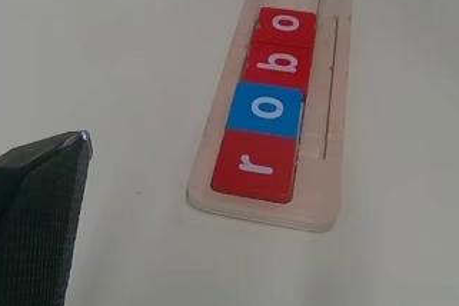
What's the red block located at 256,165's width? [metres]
0.028 metres.
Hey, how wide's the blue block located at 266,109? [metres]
0.027 metres.
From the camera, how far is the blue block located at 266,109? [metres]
0.221 metres.
